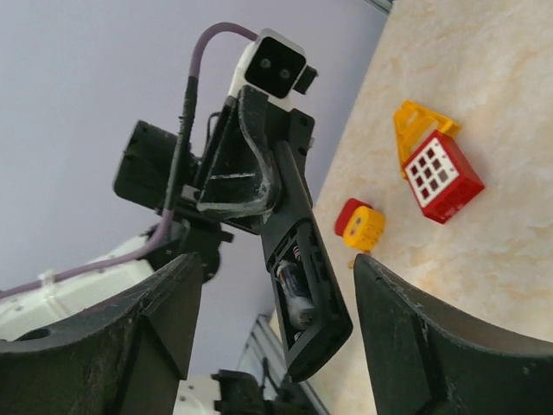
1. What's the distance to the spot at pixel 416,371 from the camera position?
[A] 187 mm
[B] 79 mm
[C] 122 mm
B
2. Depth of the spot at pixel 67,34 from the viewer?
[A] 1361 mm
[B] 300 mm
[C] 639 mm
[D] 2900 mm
C
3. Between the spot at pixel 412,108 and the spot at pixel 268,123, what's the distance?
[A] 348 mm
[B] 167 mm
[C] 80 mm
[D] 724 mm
A
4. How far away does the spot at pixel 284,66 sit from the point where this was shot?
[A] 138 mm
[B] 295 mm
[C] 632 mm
B
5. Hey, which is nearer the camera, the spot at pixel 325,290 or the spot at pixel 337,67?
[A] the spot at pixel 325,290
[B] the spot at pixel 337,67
A
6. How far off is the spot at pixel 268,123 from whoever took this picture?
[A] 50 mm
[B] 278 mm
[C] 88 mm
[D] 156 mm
B
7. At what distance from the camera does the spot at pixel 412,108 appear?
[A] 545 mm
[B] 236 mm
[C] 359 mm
A
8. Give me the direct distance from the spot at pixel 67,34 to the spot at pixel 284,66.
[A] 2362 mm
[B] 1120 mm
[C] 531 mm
C
